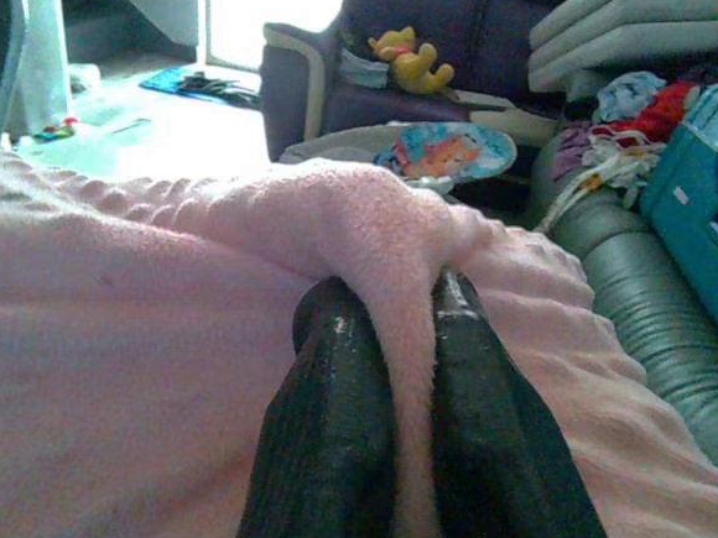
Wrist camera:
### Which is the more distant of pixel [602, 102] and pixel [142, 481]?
pixel [602, 102]

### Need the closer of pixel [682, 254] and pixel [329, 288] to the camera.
pixel [329, 288]

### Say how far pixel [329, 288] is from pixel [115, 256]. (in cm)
6.1

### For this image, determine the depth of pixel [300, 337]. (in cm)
8.1

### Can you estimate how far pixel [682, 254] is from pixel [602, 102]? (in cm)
61.5

